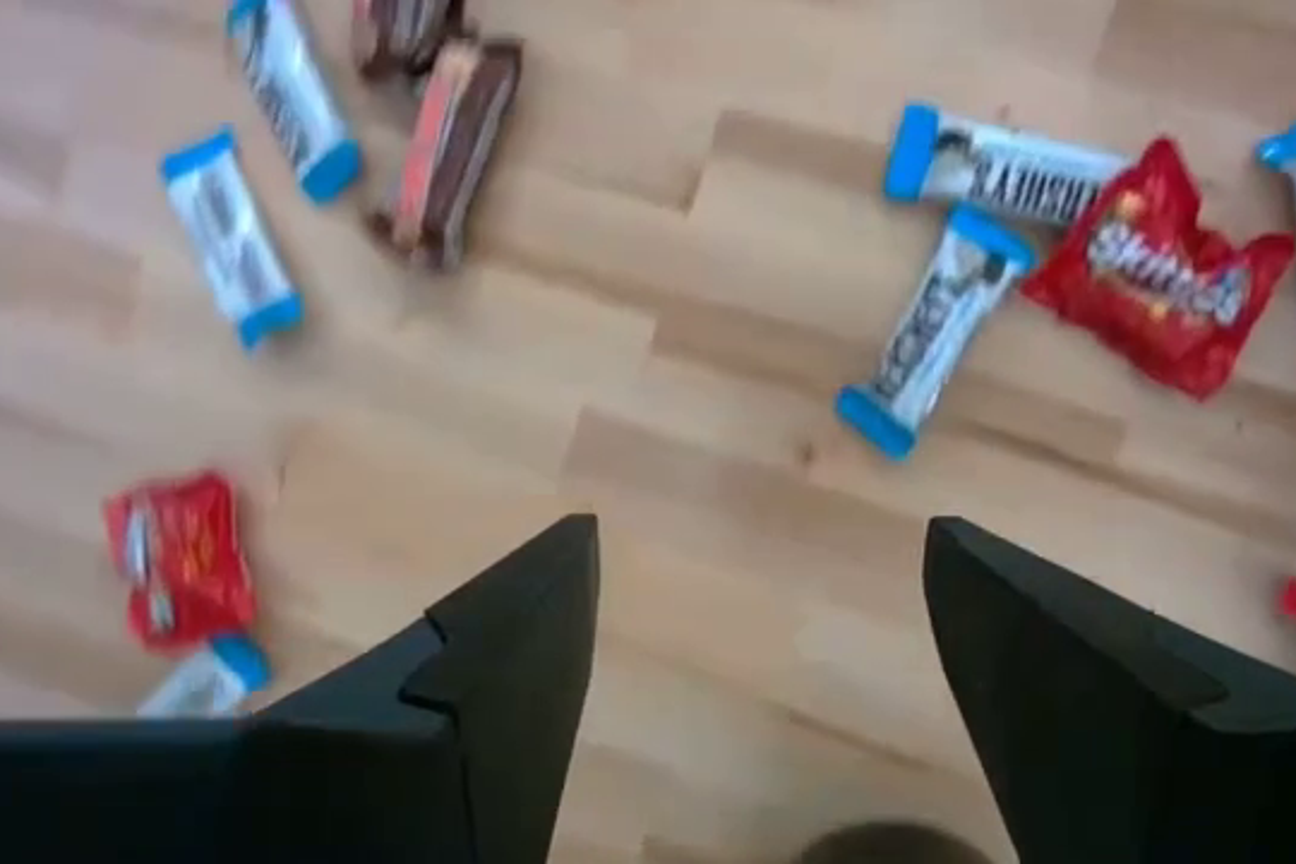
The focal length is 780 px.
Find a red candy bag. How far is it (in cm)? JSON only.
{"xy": [1148, 277], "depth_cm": 26.7}
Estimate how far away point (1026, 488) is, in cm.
29.6
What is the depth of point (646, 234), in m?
0.312
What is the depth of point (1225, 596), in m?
0.288
